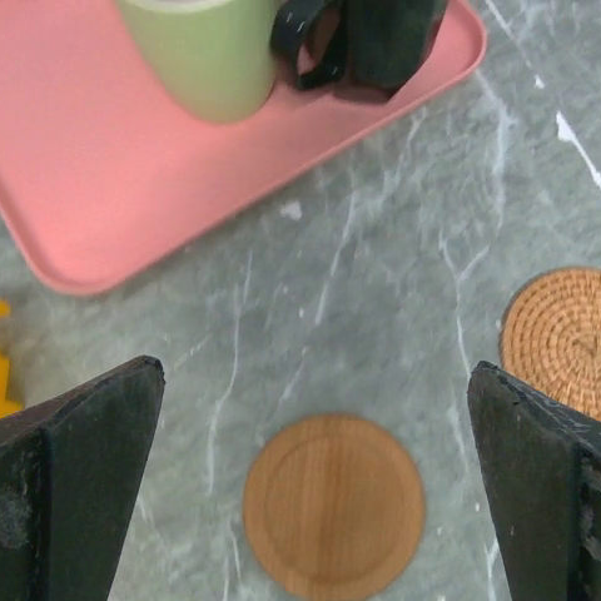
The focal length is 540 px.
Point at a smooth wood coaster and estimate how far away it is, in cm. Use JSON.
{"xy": [333, 491], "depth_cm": 27.0}
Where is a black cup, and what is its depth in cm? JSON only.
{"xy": [377, 49], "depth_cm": 27.3}
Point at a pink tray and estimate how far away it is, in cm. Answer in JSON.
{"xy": [112, 175], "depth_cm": 31.6}
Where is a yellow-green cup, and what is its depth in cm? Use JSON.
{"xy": [200, 38], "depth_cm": 24.2}
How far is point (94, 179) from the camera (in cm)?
31.6
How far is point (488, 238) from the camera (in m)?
0.315
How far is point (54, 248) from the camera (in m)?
0.304
